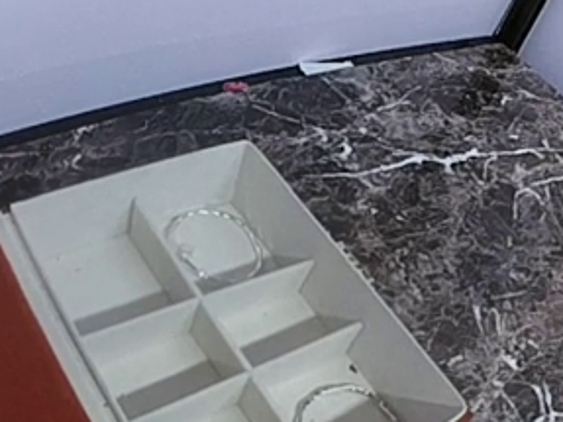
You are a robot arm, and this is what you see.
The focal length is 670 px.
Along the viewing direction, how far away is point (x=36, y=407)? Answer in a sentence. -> The camera is 120 mm from point (x=36, y=407).
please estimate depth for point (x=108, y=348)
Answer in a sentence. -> It's roughly 363 mm from the lens.
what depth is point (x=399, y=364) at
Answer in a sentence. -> Point (x=399, y=364) sits about 373 mm away.
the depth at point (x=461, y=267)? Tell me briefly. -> 506 mm, roughly.
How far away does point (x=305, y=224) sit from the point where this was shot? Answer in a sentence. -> It's 412 mm away.
